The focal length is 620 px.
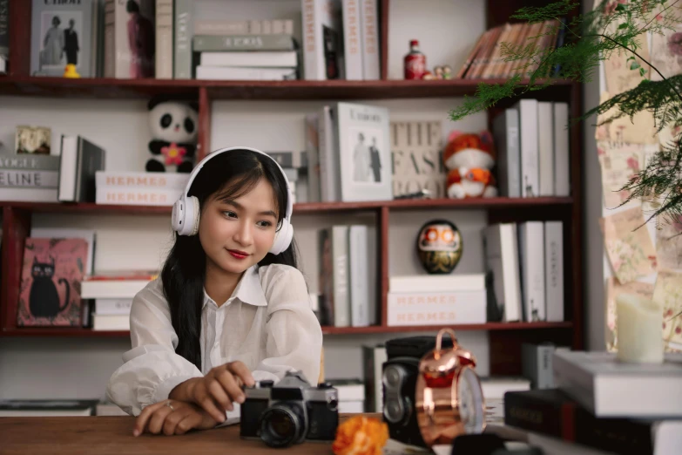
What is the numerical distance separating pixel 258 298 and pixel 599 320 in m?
1.23

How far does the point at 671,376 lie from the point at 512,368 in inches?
68.7

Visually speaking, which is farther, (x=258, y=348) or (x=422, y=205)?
(x=422, y=205)

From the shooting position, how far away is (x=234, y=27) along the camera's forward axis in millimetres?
2113

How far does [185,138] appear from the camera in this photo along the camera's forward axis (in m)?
2.15

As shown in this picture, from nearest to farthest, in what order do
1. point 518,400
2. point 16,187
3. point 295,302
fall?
point 518,400 < point 295,302 < point 16,187

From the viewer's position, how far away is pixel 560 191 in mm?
2096

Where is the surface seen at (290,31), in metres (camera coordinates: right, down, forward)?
(-0.17, -0.66, 2.12)

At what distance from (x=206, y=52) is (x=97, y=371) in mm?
1174

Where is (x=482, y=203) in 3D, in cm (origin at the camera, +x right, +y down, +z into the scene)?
(47, -8, 207)

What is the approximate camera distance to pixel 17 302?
80.4 inches

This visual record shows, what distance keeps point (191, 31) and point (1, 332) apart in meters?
1.14

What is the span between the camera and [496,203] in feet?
6.79

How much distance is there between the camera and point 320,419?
32.0 inches

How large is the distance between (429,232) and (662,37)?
959 mm

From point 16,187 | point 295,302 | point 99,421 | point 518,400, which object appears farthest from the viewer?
point 16,187

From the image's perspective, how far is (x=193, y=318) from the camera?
128 cm

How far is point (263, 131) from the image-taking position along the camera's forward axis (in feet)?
7.60

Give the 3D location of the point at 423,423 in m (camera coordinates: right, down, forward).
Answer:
(0.09, 0.22, 0.71)

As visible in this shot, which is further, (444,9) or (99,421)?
(444,9)

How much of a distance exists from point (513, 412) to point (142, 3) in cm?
195

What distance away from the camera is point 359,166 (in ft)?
6.89

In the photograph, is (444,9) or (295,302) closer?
(295,302)
